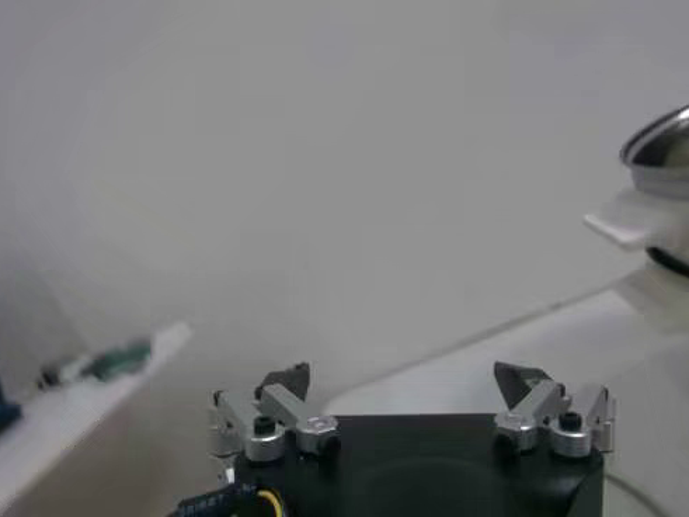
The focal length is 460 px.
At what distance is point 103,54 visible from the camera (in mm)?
606

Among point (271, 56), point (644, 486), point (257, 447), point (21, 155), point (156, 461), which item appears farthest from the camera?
point (156, 461)

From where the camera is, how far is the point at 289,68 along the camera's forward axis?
1.901ft

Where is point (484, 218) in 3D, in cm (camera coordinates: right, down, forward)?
(18.6, -5.3, 59.7)

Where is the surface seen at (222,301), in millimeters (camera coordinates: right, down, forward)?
(-174, 62, 675)

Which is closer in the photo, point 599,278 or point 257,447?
point 257,447

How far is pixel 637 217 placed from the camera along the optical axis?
0.269m

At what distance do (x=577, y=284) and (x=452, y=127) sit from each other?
272 millimetres

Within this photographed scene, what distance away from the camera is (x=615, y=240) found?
0.882 feet

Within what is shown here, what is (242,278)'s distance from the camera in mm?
662

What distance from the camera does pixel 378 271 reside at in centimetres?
63.5

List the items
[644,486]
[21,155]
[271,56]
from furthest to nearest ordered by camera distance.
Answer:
1. [21,155]
2. [271,56]
3. [644,486]

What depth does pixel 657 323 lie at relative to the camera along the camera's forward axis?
0.278 meters

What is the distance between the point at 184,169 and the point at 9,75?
0.825 feet

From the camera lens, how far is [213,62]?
59.0cm

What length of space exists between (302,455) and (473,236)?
49.8 centimetres

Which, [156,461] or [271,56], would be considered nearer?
[271,56]

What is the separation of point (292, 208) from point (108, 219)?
26.1 centimetres

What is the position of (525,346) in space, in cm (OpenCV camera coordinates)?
(22.8, 11.0, 56.4)

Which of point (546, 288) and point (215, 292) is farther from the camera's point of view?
point (215, 292)

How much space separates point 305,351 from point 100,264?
0.319m

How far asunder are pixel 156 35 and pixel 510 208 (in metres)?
0.497

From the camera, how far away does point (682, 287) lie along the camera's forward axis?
27.6cm
